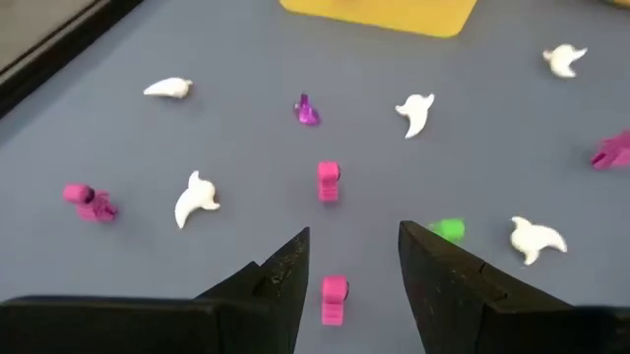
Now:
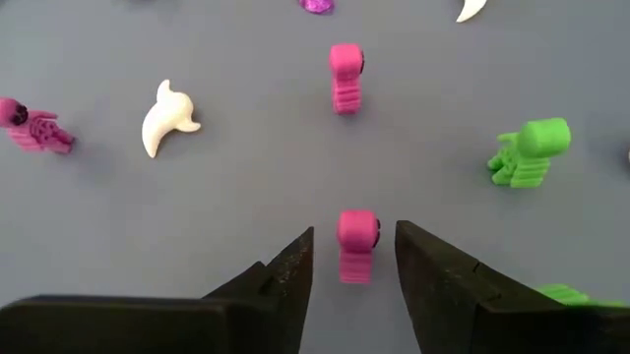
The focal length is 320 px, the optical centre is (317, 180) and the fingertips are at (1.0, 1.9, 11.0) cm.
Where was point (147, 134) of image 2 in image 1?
[178, 211]
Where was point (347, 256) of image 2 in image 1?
[327, 305]
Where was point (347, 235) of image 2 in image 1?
[327, 292]
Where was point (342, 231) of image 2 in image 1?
[323, 289]
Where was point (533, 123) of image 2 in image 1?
[443, 221]
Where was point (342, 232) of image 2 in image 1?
[323, 289]
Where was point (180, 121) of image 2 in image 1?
[205, 202]
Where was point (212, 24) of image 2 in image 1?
[229, 126]
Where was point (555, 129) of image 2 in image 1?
[455, 226]
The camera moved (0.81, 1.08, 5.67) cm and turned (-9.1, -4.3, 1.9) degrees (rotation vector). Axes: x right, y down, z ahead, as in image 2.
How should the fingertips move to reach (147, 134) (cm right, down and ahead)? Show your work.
Match in image 1: (178, 211)
Lens distortion: small
Without the rotation = (178, 211) rotated by (9.1, 4.3, -1.9) degrees = (206, 164)
Disparity in x = 206 − 147 = 59 px
Pixels from centre = 206 − 317 = -111 px
Depth = (focal length × move right − pixels from centre × move ahead) / disparity = (320 × 0.81 − (-111) × 5.67) / 59 = (259.2 − (-629.37)) / 59 = 888.57 / 59 = 15.1 cm
Right of the camera = (x − centre x) × depth / focal length = (147 − 317) × 15.1 / 320 = -8.0 cm
Down from the camera = (y − centre y) × depth / focal length = (134 − 180) × 15.1 / 320 = -2.2 cm
From the fingertips = (right, down, depth) − fingertips = (-8.0, -2.2, 15.1) − (1.0, 1.9, 11.0) = (-9.0, -4.1, 4.1) cm
Would closing now pinch that exact spot? no
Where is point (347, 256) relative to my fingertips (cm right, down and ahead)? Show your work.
Match in image 1: (327, 305)
Lens distortion: small
Without the rotation = (327, 305) rotated by (9.1, 4.3, -1.9) degrees = (353, 249)
Disparity in y = 249 − 256 = -7 px, too small to triangulate
Depth ≈ 9.8 cm
Right of the camera = (x − centre x) × depth / focal length = (347 − 317) × 9.8 / 320 = 0.9 cm
Down from the camera = (y − centre y) × depth / focal length = (256 − 180) × 9.8 / 320 = 2.3 cm
From the fingertips = (right, down, depth) − fingertips = (0.9, 2.3, 9.8) − (1.0, 1.9, 11.0) = (-0.1, 0.4, -1.2) cm
Would closing now pinch that exact spot? yes
